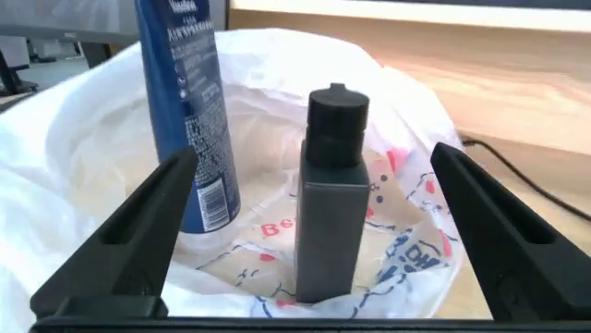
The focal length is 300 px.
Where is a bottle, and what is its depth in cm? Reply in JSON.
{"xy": [333, 186], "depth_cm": 14.7}
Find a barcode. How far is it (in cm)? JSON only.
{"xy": [212, 194], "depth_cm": 20.2}
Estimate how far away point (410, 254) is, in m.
0.188
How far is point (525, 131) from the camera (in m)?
0.440
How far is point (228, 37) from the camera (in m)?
0.249
